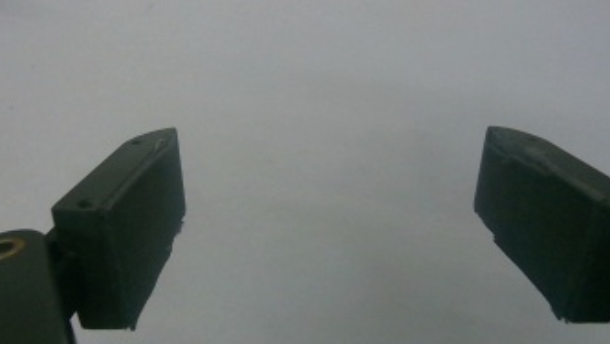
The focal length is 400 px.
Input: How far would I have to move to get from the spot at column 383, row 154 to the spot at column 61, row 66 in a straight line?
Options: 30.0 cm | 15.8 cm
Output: 15.8 cm
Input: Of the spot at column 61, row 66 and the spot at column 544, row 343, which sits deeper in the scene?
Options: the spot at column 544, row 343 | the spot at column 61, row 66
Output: the spot at column 61, row 66
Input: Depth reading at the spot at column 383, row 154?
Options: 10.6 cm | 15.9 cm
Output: 15.9 cm
